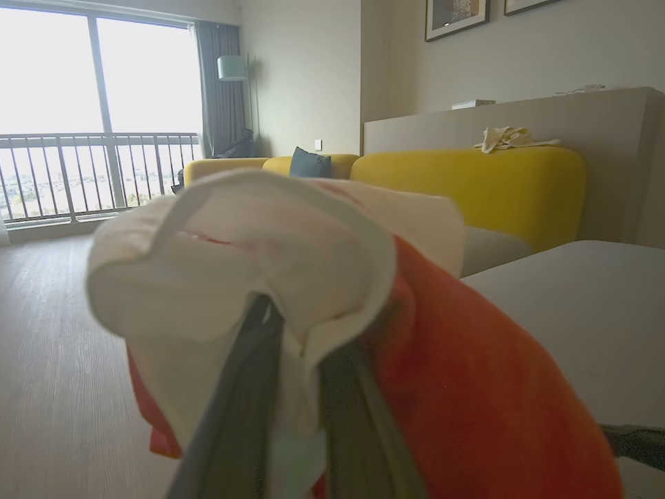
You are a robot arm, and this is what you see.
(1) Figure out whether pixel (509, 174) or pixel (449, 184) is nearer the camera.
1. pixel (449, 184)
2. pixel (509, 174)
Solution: 2. pixel (509, 174)
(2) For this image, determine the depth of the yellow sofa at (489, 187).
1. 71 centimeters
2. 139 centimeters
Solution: 2. 139 centimeters
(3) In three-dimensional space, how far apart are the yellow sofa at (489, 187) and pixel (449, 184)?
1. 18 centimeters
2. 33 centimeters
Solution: 1. 18 centimeters
